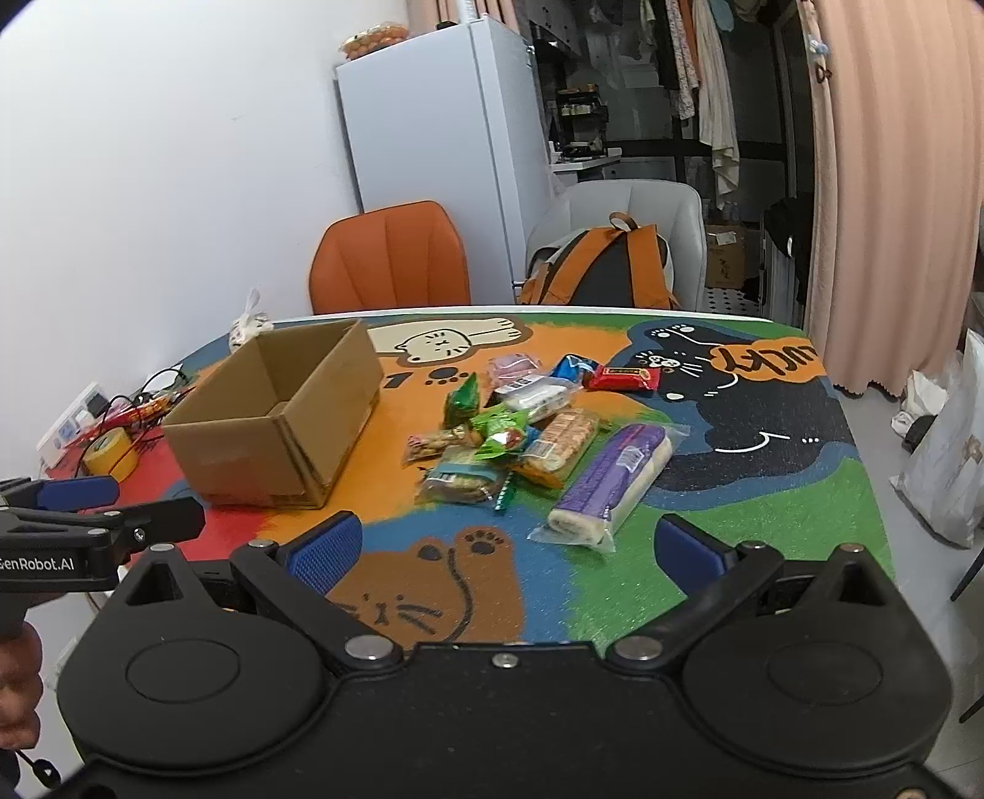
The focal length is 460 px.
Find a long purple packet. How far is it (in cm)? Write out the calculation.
Pixel: (609, 485)
Edges: (583, 472), (631, 511)
Apparent size = √((631 − 583)² + (511 − 472)²) = 62 px
Physical size ≈ 4.5 cm
Depth = focal length × physical size / apparent size = 460 × 4.5 / 62 = 33.4 cm
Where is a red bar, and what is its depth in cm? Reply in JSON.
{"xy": [623, 378], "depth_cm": 46.2}
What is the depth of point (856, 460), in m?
0.316
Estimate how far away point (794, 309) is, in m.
1.615
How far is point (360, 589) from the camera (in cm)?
29.6
